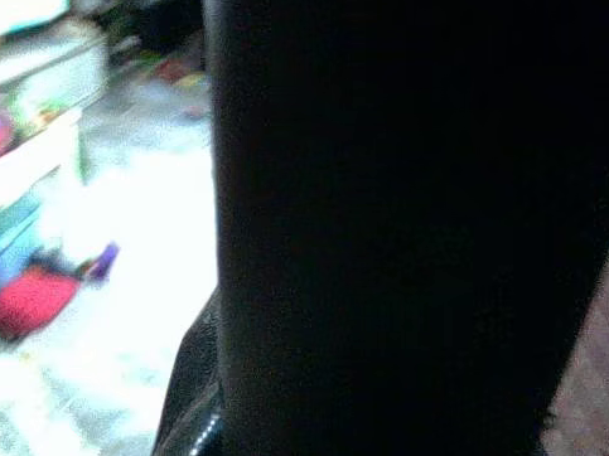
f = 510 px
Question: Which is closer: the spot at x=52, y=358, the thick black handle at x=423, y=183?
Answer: thick black handle at x=423, y=183

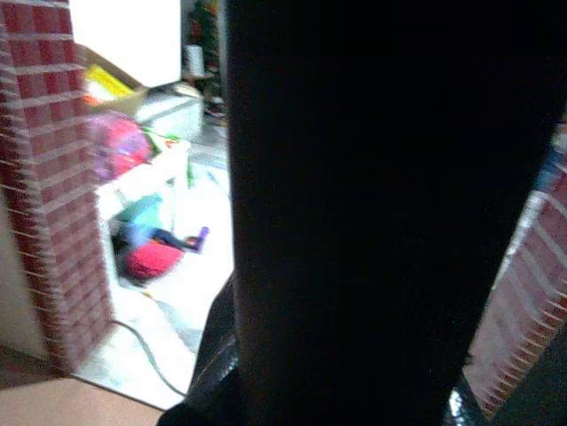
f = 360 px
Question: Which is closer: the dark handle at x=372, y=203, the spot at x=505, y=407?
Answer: dark handle at x=372, y=203

